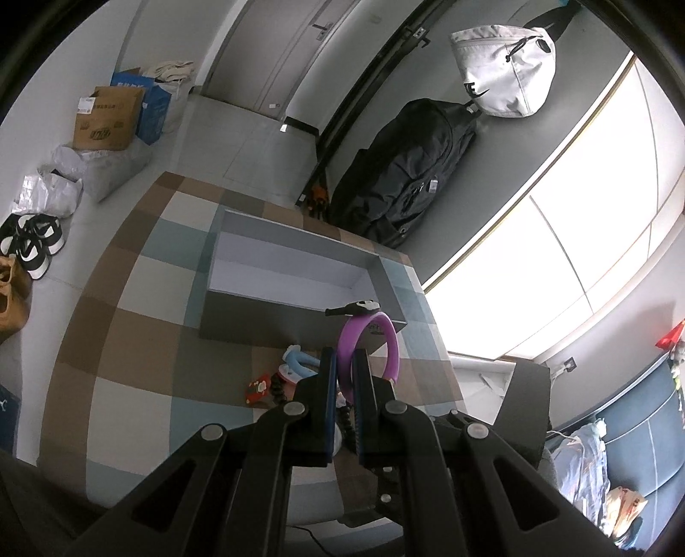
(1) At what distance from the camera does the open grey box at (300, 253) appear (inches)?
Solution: 10.8
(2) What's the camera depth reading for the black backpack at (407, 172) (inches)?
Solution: 20.1
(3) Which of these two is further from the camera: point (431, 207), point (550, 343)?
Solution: point (550, 343)
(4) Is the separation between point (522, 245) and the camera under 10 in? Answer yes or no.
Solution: no
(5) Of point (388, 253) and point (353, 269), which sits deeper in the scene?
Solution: point (388, 253)
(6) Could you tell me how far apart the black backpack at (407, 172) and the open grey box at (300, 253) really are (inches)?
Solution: 14.5
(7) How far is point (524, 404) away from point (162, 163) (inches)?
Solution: 54.0
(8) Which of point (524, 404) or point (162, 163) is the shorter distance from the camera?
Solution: point (524, 404)
